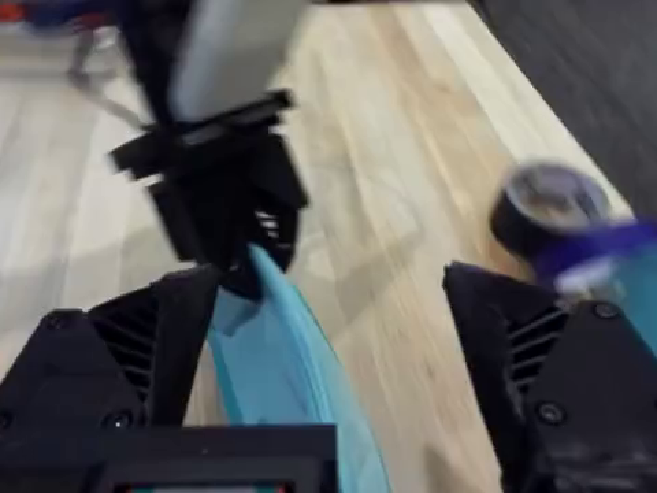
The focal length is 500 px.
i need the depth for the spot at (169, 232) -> Estimated at 0.301 m.
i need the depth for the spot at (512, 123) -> Estimated at 0.599 m.
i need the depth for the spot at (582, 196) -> Estimated at 0.471 m.
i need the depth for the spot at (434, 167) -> Estimated at 0.541 m.
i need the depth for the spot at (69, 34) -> Estimated at 0.621 m.
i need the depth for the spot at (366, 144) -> Estimated at 0.563 m.
